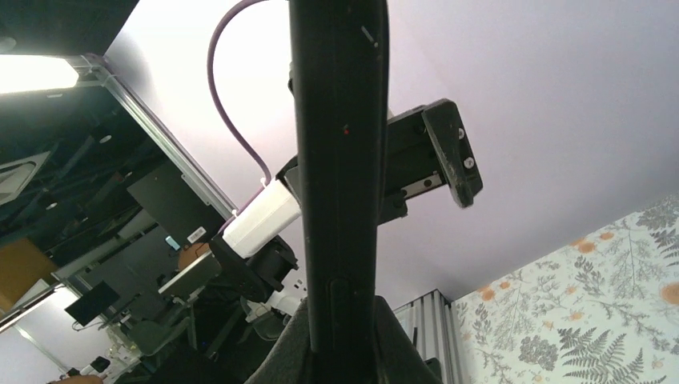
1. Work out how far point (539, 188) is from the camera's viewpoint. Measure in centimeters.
70.7 cm.
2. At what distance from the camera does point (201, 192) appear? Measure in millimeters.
881 mm.
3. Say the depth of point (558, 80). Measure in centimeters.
63.0 cm.
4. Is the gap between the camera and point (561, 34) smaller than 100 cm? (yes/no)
Yes.
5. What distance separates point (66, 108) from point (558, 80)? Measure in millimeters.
4067 mm.
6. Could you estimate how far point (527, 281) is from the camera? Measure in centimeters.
67.5 cm.
